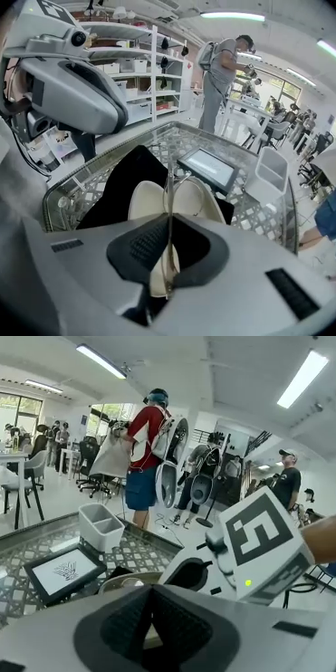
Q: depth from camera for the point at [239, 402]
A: 261.8 centimetres
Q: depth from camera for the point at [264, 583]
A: 8.3 centimetres
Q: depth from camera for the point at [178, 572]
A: 18.4 centimetres
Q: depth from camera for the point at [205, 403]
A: 305.3 centimetres
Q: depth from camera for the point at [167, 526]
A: 231.4 centimetres
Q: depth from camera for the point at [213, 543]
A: 14.5 centimetres
